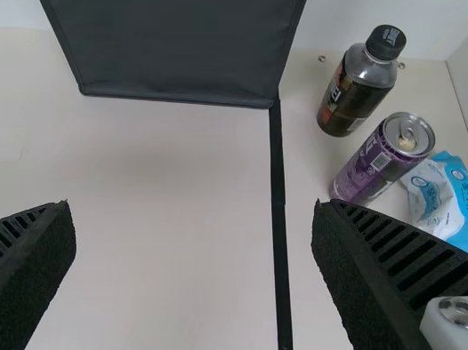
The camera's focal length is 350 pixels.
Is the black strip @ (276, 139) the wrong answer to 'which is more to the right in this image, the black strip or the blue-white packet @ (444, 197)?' yes
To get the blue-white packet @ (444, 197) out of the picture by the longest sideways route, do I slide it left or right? left
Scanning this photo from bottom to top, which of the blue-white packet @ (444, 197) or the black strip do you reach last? the black strip
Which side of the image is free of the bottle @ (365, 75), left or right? left
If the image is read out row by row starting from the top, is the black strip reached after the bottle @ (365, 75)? yes
